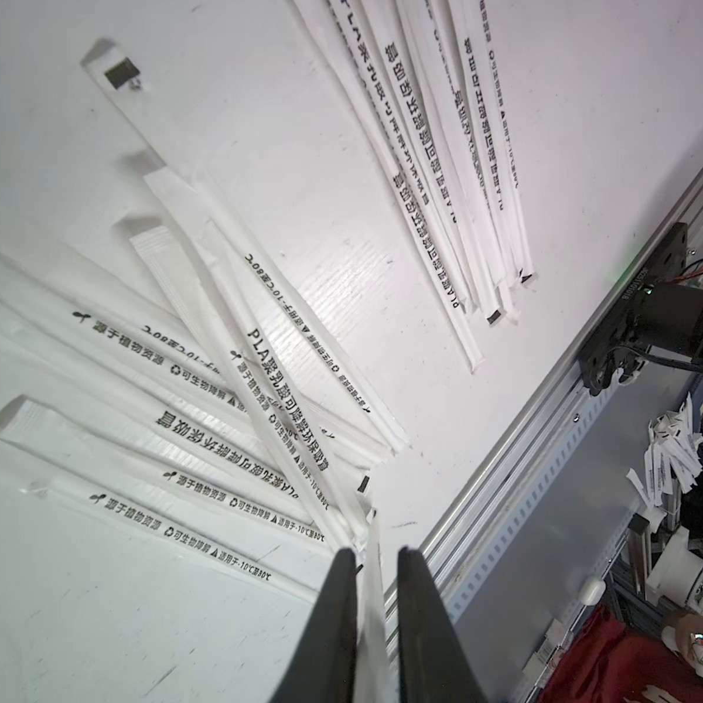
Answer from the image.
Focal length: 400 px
The aluminium rail at pixel [532, 427]: left or right of the hand?
Hmm, right.
Determine the axial distance between the fingertips and the aluminium rail at pixel [532, 427]. Use centimetres.
About 24.4 cm, forward only.
